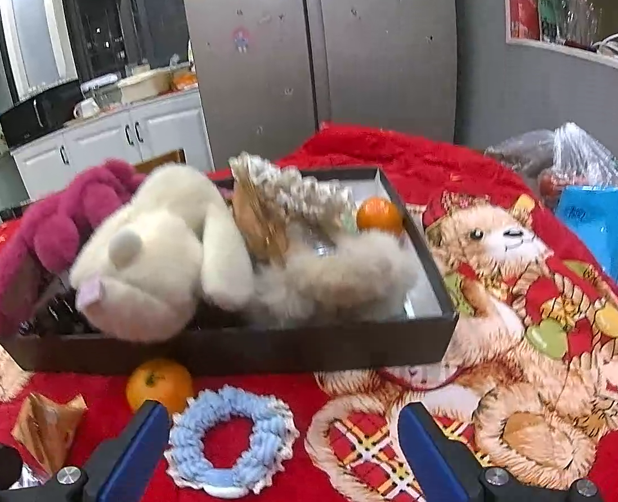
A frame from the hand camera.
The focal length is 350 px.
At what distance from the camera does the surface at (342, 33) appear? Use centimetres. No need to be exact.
97 centimetres
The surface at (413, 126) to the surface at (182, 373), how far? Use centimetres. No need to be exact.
119 centimetres
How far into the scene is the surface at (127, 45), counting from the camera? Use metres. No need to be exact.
1.64 metres
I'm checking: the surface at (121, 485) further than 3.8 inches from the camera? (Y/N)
N
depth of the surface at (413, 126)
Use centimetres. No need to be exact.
115 centimetres
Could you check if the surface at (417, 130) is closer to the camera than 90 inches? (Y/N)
Y
